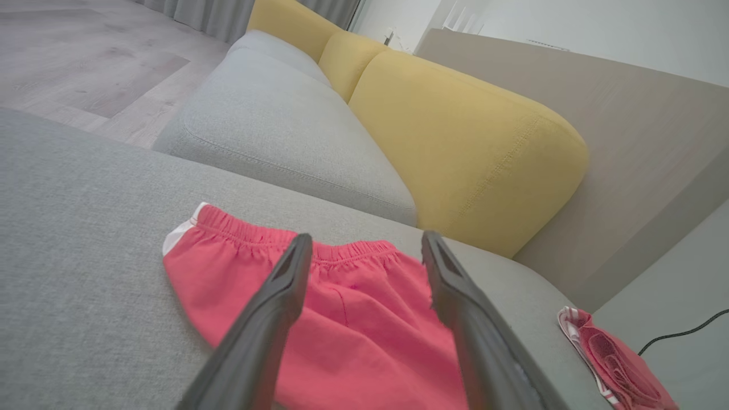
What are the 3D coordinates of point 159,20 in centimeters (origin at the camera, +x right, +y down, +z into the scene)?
(-181.0, -174.5, 235.5)

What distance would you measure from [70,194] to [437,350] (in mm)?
300

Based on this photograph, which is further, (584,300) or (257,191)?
(584,300)

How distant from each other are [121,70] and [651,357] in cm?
220.2

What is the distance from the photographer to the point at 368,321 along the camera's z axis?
0.20 m

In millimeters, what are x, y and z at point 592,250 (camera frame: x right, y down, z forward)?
(559, 81, 667)

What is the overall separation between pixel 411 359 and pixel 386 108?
103.7 centimetres

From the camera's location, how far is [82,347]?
13.4 cm

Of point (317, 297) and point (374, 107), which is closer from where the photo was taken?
point (317, 297)

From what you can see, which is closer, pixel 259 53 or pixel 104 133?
pixel 104 133

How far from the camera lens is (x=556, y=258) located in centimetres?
73.1

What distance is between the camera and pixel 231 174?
0.36m

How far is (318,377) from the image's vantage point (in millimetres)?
167

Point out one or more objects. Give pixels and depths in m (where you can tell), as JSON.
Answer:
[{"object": "shorts", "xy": [228, 268], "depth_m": 0.184}, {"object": "black cable", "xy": [684, 333]}]

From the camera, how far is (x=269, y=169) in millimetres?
503

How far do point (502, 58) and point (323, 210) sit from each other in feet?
3.62

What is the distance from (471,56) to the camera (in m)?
1.24

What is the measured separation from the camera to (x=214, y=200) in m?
0.28
